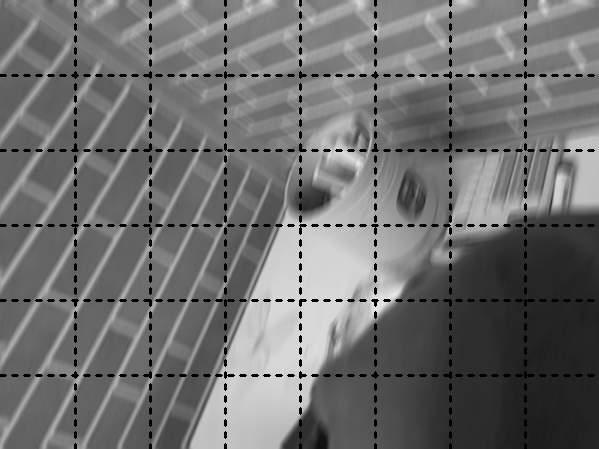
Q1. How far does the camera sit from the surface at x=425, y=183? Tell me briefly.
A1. The depth of the surface at x=425, y=183 is 61.8 cm.

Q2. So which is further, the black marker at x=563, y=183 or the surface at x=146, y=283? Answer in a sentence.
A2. Out of the black marker at x=563, y=183 and the surface at x=146, y=283, the one further from the camera is the surface at x=146, y=283.

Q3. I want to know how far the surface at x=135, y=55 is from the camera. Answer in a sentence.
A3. In this image, the depth of the surface at x=135, y=55 is roughly 86.4 cm.

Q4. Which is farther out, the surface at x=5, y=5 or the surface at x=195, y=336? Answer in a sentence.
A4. When the surface at x=5, y=5 and the surface at x=195, y=336 are compared by camera distance, the farther is the surface at x=195, y=336.

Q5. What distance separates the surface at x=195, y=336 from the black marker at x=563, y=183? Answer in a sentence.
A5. From the surface at x=195, y=336 to the black marker at x=563, y=183 it is 57.5 cm.

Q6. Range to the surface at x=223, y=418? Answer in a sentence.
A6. The camera sees the surface at x=223, y=418 at a depth of 82.2 cm.

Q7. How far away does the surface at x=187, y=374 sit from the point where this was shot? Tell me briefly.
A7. The surface at x=187, y=374 sits 92.0 cm from the camera.

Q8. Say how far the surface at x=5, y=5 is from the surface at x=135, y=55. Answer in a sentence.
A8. The distance from the surface at x=5, y=5 to the surface at x=135, y=55 is 14.5 cm.

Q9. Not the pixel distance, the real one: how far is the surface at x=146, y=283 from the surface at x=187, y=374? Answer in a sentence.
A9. Between the surface at x=146, y=283 and the surface at x=187, y=374, the distance is 13.2 cm.

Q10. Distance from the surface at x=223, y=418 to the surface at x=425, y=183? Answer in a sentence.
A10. The Euclidean distance from the surface at x=425, y=183 to the surface at x=223, y=418 measures 39.2 cm.

